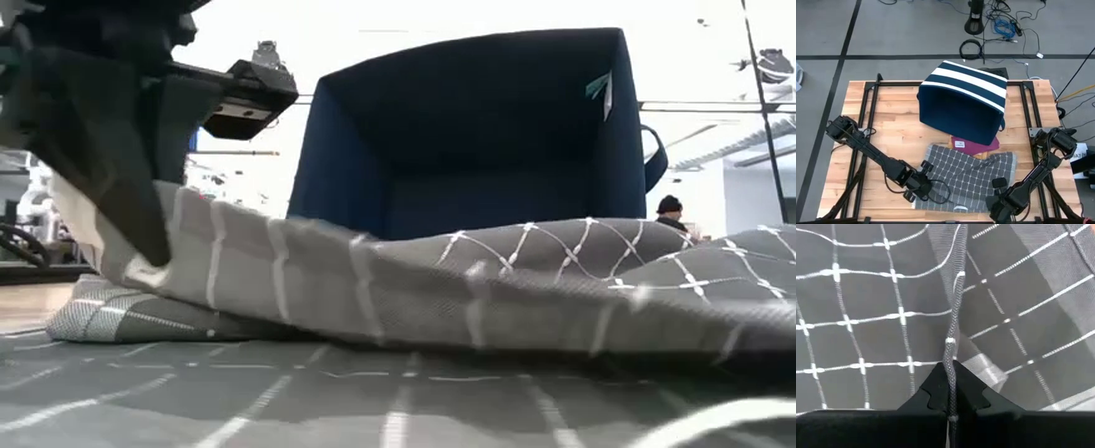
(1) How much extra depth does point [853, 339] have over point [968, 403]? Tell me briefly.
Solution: Something like 6.6 centimeters.
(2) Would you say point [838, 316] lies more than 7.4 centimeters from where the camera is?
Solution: Yep
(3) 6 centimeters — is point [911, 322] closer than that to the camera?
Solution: Nope
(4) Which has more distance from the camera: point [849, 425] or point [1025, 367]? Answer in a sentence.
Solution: Point [1025, 367] lies farther out.
